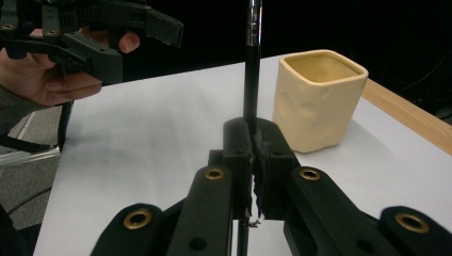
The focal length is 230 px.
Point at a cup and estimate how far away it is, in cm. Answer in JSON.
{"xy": [322, 107], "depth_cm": 25.8}
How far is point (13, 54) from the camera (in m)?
0.150
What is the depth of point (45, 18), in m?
0.163
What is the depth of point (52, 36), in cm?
15.2
